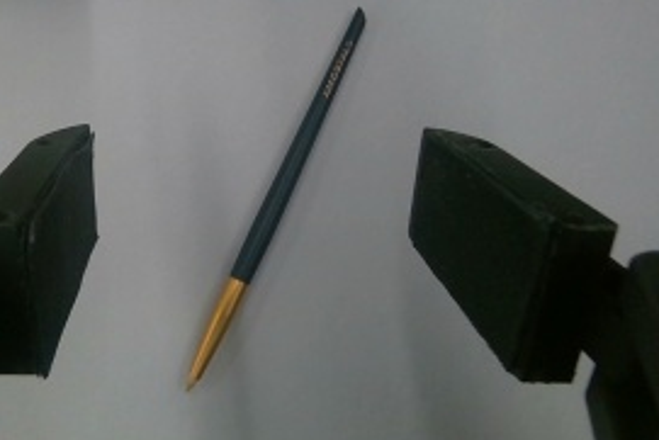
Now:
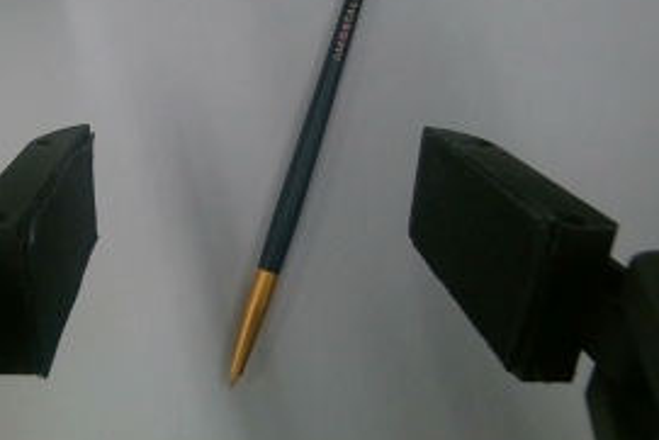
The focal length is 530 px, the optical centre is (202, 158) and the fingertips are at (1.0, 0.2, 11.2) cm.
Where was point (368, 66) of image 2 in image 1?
[354, 105]
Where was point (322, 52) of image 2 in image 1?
[314, 86]
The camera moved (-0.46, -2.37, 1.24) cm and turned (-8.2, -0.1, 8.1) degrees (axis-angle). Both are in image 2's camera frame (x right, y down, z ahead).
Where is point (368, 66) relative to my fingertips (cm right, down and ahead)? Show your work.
Same point in image 1: (354, 105)
Lens distortion: small
Without the rotation = (354, 105) rotated by (8.2, 0.1, -8.1) degrees = (345, 5)
Disparity in y = 5 - 66 = -61 px
Pixels from centre = 5 - 158 = -153 px
Depth = (focal length * move down - pixels from centre * move ahead) / disparity = (530 * (-2.37) - (-153) * 1.24) / (-61) = (-1256.1 - (-189.72)) / (-61) = -1066.38 / (-61) = 17.5 cm
Right of the camera = (x - centre x) * depth / focal length = (368 - 202) * 17.5 / 530 = 5.5 cm
Down from the camera = (y - centre y) * depth / focal length = (66 - 158) * 17.5 / 530 = -3.0 cm
From the fingertips = (right, down, depth) - fingertips = (5.5, -3.0, 17.5) - (1.0, 0.2, 11.2) = (4.5, -3.2, 6.3) cm
Between the fingers? no
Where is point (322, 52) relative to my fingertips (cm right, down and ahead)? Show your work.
Same point in image 1: (314, 86)
Lens distortion: small
Without the rotation = (314, 86) rotated by (8.2, 0.1, -8.1) degrees = (302, -9)
Disparity in y = -9 - 52 = -61 px
Pixels from centre = -9 - 158 = -167 px
Depth = (focal length * move down - pixels from centre * move ahead) / disparity = (530 * (-2.37) - (-167) * 1.24) / (-61) = (-1256.1 - (-207.08)) / (-61) = -1049.02 / (-61) = 17.2 cm
Right of the camera = (x - centre x) * depth / focal length = (322 - 202) * 17.2 / 530 = 3.9 cm
Down from the camera = (y - centre y) * depth / focal length = (52 - 158) * 17.2 / 530 = -3.4 cm
From the fingertips = (right, down, depth) - fingertips = (3.9, -3.4, 17.2) - (1.0, 0.2, 11.2) = (2.9, -3.6, 6.0) cm
Between the fingers? no
